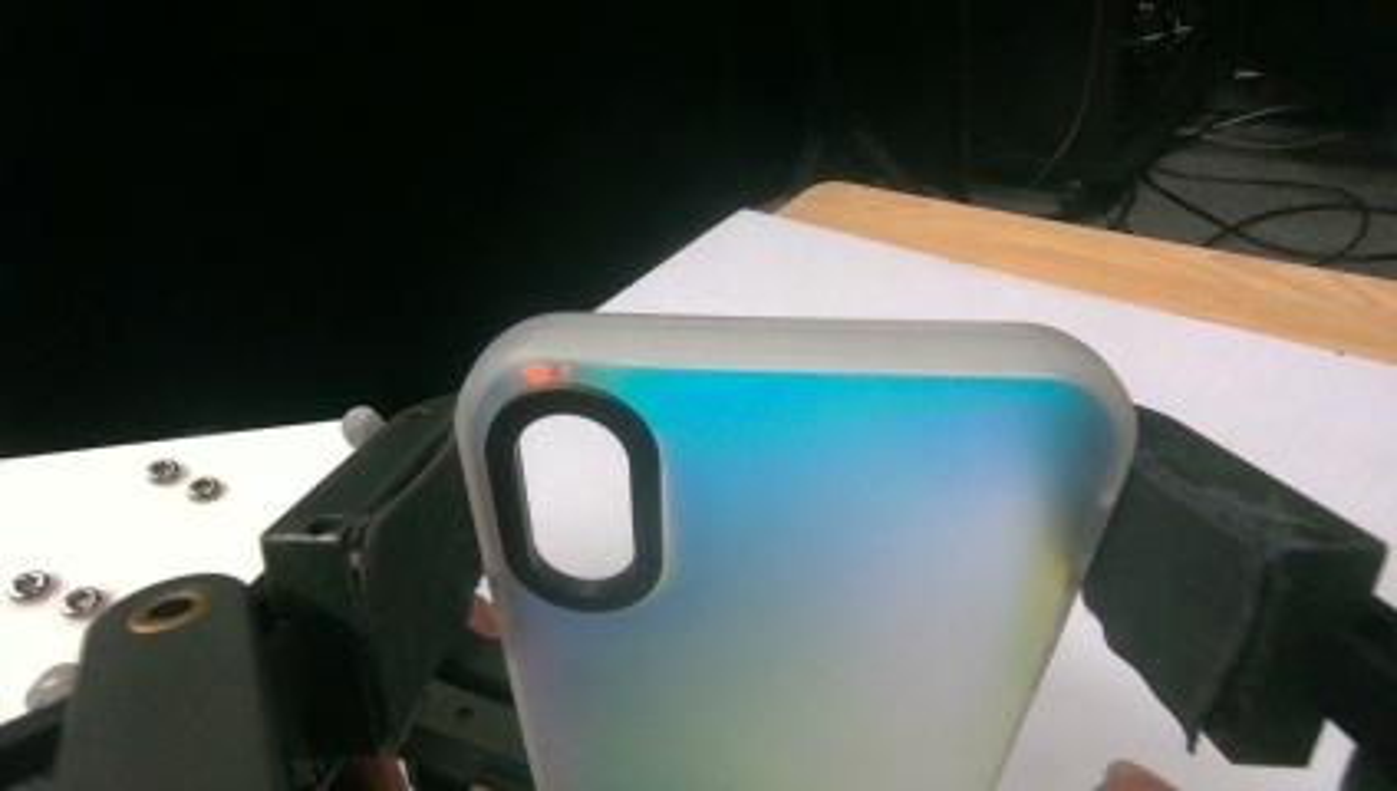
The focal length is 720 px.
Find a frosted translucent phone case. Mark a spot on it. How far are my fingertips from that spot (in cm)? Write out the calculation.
Where the fingertips would meet: pixel (753, 435), depth: about 11.2 cm
Frosted translucent phone case: pixel (881, 463), depth: about 7.3 cm
Ahead = object depth - fingertip depth = 7.3 - 11.2 = -3.9 cm
Right of the fingertips: about 1.0 cm
Down from the fingertips: about 0.0 cm
Total distance = sqrt(ahead^2 + right^2 + down^2) = sqrt((-3.9)^2 + 1.0^2 + 0.0^2) = 4.0 cm
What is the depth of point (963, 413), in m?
0.070
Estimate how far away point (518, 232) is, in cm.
109.8
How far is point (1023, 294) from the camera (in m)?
0.420
